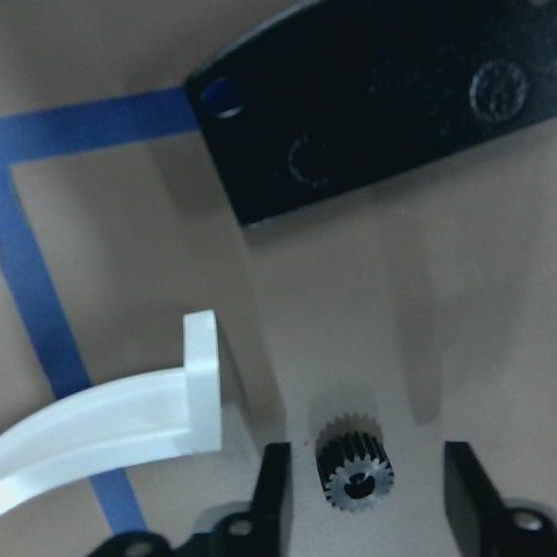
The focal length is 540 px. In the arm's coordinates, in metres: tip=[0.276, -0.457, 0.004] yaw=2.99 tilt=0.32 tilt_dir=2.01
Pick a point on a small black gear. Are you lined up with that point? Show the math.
Small black gear: at (357, 476)
Where the gripper would land: (367, 473)
Gap right in the image ≈ -0.003 m
Gap up in the image ≈ -0.002 m
Image right, in the arm's axes = (cos(yaw), sin(yaw)) = (cos(2.99), sin(2.99)) = (-0.989, 0.151)
Image up, in the arm's axes = (-sin(yaw), cos(yaw)) = (-0.151, -0.989)
Move = gap right * image right + gap up * image up = -0.003 * (-0.989, 0.151) + (-0.002) * (-0.151, -0.989) = (0.003, 0.002) m
New position = tip + move = (0.276, -0.457) + (0.003, 0.002) = (0.279, -0.455) m
Length of the move = sqrt(0.003^2 + 0.002^2) = 0.004 m
Lined up (within 0.02 m)? 0.004 < 0.02, so yes
